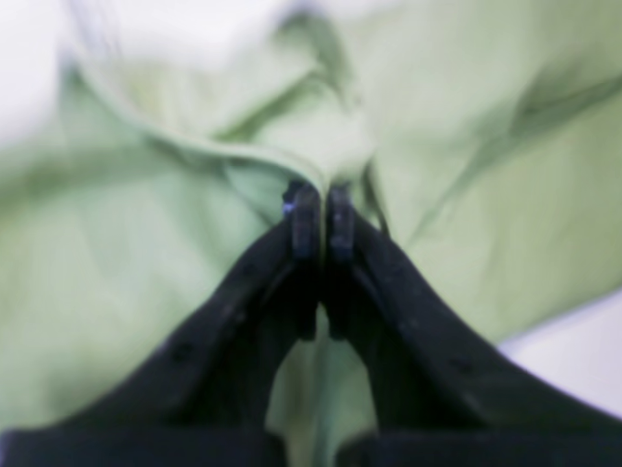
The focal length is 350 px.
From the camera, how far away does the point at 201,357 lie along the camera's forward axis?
0.061 meters

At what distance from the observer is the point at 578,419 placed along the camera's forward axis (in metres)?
0.046

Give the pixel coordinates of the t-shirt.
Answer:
(552, 163)

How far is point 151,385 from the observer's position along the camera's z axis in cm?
5.7

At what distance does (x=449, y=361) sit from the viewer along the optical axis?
0.187ft

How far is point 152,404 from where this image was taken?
5.3 centimetres

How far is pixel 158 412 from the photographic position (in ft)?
0.170

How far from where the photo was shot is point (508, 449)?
0.038 meters

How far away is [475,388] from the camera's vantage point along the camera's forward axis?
52mm
